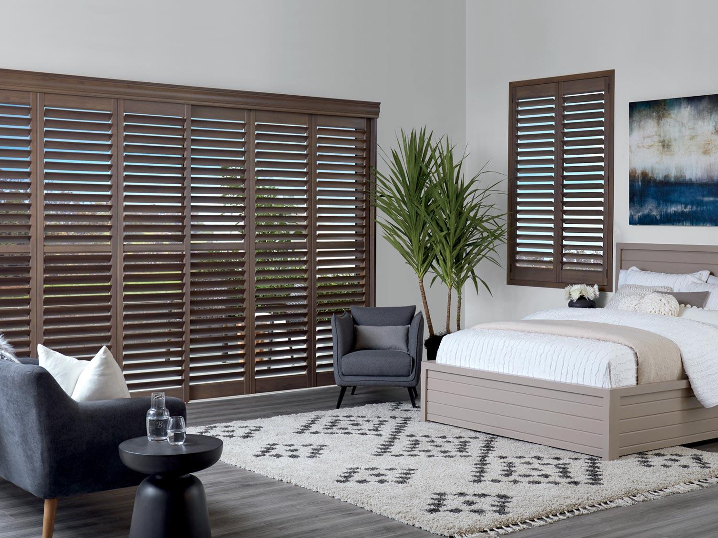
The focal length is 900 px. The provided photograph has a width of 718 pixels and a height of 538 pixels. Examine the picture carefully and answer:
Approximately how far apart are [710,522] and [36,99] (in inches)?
184

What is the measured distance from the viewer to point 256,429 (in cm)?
558

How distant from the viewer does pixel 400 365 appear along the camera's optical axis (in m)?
6.10

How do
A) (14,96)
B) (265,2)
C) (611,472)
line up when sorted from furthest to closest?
(265,2), (14,96), (611,472)

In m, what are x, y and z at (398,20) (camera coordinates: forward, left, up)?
(7.61, -0.33, 2.09)

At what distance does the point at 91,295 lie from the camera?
6.11 metres

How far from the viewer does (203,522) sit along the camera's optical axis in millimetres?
3359

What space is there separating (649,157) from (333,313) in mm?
2726

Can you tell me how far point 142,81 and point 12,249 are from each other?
1.46 m

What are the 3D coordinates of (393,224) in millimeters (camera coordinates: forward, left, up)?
(7248, -276, 354)

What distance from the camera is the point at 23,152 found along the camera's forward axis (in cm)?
583

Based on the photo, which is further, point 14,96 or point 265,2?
point 265,2

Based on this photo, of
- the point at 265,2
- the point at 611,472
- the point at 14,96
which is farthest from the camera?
the point at 265,2

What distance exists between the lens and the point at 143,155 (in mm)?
6298

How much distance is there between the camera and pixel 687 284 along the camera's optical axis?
6254 millimetres

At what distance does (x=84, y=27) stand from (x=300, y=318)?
2648 millimetres

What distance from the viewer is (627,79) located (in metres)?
6.92

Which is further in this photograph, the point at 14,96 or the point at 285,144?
the point at 285,144

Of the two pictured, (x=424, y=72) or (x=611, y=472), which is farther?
(x=424, y=72)

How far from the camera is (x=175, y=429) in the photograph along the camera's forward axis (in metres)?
3.41

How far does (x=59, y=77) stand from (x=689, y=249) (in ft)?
14.8

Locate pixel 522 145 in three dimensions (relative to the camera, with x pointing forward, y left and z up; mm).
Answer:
(7691, -1399, 1055)

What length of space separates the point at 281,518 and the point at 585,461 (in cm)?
178
